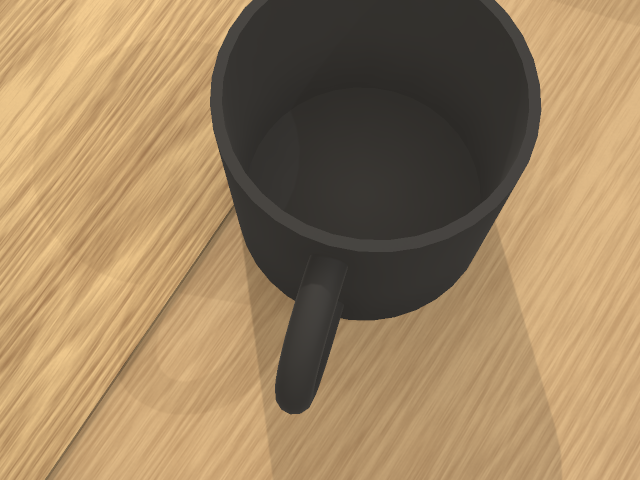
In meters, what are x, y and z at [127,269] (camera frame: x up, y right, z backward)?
(-0.009, -0.062, -0.288)

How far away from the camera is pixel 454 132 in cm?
29.8

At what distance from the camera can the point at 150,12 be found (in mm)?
316

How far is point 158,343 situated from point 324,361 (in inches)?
2.33

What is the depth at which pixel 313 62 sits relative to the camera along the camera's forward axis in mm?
279

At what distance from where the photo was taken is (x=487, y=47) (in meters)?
0.244

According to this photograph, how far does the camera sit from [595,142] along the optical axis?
304mm

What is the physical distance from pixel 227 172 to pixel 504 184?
6.9 cm

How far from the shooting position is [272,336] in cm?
28.4

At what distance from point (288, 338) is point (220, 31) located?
140 mm

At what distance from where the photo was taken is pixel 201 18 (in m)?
0.315

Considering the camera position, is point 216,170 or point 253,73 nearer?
point 253,73

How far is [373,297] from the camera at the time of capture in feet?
0.833

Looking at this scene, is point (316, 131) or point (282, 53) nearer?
point (282, 53)

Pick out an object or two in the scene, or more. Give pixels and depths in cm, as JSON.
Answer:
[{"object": "mug", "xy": [368, 154], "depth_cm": 29.6}]

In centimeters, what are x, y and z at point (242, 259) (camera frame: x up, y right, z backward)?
(-0.6, -2.5, -29.2)

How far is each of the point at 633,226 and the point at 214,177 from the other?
0.139 m

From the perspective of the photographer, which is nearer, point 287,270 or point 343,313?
point 287,270
